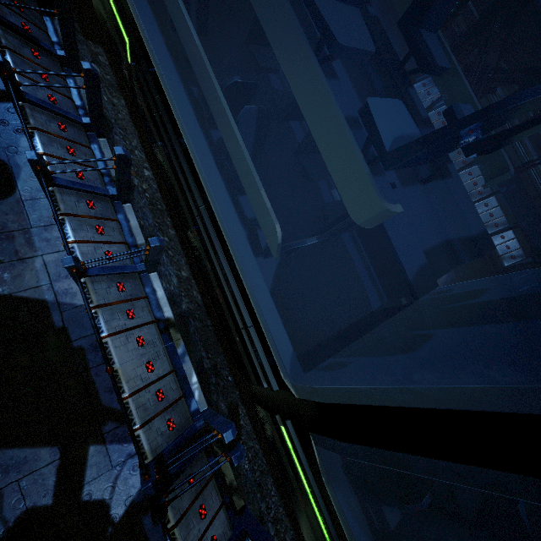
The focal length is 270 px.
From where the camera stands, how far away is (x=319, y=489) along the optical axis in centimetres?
280

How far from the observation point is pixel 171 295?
4.56 metres

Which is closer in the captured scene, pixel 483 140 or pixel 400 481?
pixel 483 140

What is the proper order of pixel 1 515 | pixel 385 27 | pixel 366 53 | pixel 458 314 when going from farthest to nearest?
1. pixel 385 27
2. pixel 1 515
3. pixel 458 314
4. pixel 366 53

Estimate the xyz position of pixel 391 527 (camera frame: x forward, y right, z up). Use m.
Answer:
(3.00, 1.35, -2.85)

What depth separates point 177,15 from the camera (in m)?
2.73

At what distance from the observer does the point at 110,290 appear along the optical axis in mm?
3389

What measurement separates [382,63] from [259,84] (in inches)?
97.0

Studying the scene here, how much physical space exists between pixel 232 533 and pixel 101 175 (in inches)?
207

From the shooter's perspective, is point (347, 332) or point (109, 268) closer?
point (109, 268)

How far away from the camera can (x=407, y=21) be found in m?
2.43

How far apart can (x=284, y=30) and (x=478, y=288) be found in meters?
3.11

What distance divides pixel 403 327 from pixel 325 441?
1333 millimetres

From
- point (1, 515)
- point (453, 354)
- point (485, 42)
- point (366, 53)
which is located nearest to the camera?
point (453, 354)

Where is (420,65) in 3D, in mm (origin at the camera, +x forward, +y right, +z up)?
(2484, 1378, 1883)

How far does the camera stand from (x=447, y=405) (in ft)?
4.87

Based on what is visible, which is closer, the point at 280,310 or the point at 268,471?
the point at 280,310

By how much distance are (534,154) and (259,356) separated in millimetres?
20604

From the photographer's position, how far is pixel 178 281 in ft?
16.4

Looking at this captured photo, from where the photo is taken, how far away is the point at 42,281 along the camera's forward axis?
3.59 metres

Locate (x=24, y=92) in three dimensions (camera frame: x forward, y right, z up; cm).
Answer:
(338, -307, 222)

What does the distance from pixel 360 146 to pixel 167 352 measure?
3.53 metres

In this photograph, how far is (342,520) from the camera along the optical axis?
245cm
